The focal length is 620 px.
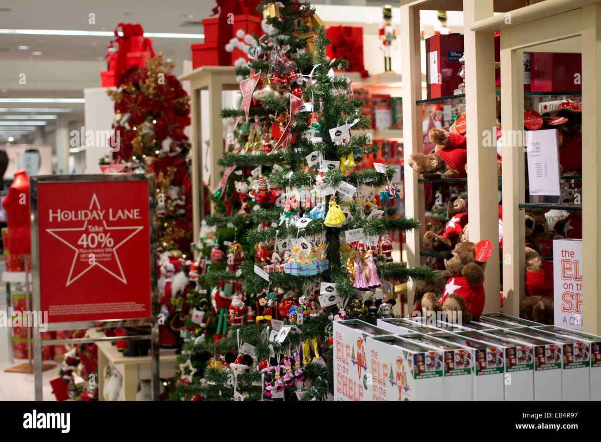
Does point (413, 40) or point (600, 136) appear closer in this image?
point (600, 136)

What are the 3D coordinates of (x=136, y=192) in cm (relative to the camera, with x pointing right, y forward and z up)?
(-78, 294, 14)

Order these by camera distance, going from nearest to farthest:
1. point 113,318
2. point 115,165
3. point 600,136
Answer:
point 600,136 < point 113,318 < point 115,165

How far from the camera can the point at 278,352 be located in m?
2.44

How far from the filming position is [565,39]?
2195 millimetres

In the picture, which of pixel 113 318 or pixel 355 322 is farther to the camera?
pixel 113 318

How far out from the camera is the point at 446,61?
2.80m

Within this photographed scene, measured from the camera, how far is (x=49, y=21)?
27.5 feet

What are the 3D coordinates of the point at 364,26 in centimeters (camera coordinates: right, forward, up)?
(62, 591, 186)

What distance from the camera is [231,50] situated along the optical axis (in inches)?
135

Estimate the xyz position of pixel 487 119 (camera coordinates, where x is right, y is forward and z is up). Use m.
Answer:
(0.77, 2.53, 0.41)

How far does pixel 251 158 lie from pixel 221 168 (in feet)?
5.11

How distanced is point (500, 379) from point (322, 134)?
115cm

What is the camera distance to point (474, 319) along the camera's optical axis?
7.48ft

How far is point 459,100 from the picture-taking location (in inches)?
116

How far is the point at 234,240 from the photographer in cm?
321

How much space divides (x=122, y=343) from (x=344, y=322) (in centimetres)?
225

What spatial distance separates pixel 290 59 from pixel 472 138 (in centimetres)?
89

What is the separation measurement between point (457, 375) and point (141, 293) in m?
1.69

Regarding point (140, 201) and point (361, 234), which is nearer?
point (361, 234)

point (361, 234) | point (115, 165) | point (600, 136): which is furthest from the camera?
point (115, 165)

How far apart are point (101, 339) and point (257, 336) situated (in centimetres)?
82

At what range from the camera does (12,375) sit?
18.3ft
